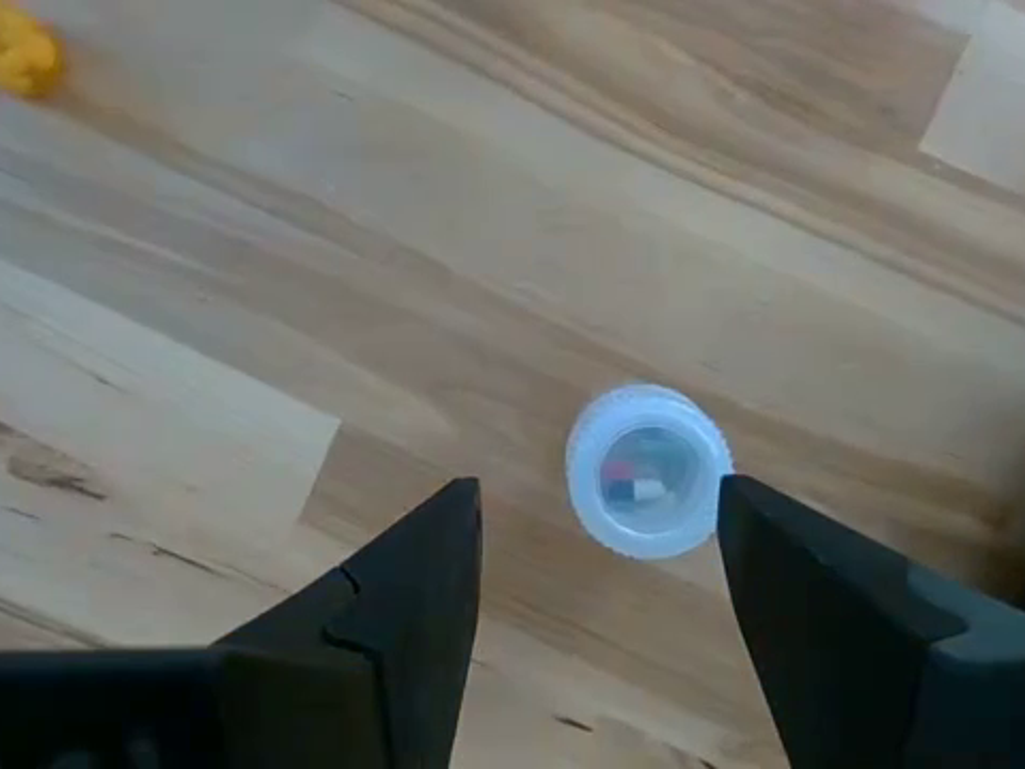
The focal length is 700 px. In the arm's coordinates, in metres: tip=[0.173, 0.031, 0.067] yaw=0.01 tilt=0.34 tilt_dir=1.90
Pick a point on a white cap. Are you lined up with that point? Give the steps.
White cap: pixel (645, 471)
Where the gripper would land: (617, 447)
Error right in the image ~ 0.007 m
Error up in the image ~ -0.006 m
Image right, in the arm's axes = (cos(yaw), sin(yaw)) = (cos(0.01), sin(0.01)) = (1.000, 0.010)
Image up, in the arm's axes = (-sin(yaw), cos(yaw)) = (-0.010, 1.000)
Move = error right * image right + error up * image up = 0.007 * (1.000, 0.010) + (-0.006) * (-0.010, 1.000) = (0.007, -0.006) m
Target = tip + move = (0.173, 0.031) + (0.007, -0.006) = (0.180, 0.025) m
Length of the move = sqrt(0.007**2 + (-0.006)**2) = 0.009 m
Lined up (within 0.02 m)? 0.009 < 0.02, so yes
